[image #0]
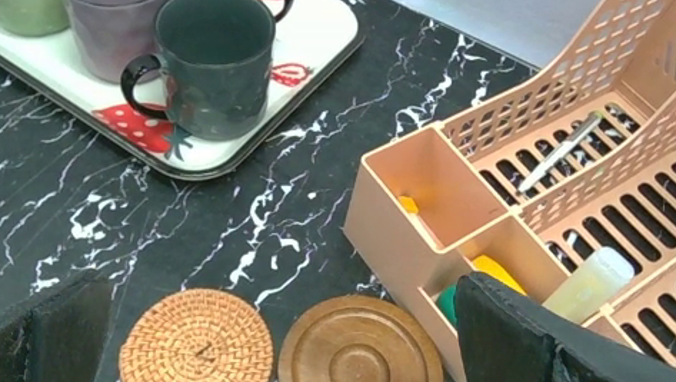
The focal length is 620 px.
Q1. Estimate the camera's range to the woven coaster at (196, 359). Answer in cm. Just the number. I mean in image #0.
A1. 39.7

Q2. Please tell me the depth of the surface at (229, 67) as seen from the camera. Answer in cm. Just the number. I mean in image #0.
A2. 43.7

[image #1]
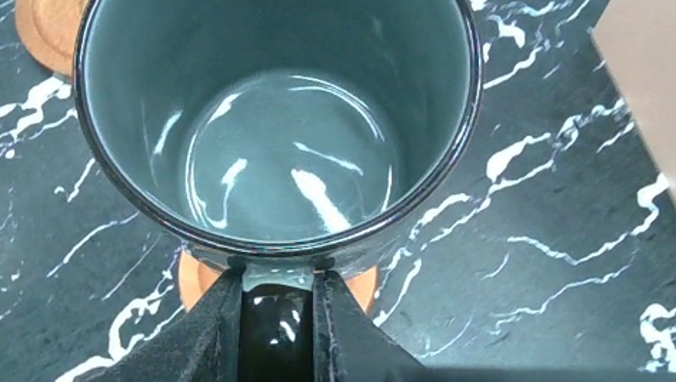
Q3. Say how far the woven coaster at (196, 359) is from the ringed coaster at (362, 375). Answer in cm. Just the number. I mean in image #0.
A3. 10.9

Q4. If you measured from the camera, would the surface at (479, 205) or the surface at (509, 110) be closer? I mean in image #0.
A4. surface at (479, 205)

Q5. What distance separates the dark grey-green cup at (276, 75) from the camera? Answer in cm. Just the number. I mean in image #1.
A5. 18.3

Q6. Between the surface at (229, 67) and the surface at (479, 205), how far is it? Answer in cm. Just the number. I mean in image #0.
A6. 19.7

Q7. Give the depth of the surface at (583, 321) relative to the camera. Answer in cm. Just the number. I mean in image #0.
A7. 36.6

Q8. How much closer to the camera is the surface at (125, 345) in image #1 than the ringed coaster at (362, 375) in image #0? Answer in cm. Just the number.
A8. 13.7

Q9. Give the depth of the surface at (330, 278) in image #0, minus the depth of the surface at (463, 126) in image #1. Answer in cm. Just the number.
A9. 31.8

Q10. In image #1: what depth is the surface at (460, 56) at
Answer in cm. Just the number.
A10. 14.0

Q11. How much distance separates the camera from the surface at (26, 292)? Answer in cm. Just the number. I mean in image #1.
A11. 28.0

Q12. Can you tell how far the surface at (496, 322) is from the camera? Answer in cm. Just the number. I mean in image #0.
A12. 11.9

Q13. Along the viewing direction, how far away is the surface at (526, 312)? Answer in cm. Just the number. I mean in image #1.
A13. 28.0

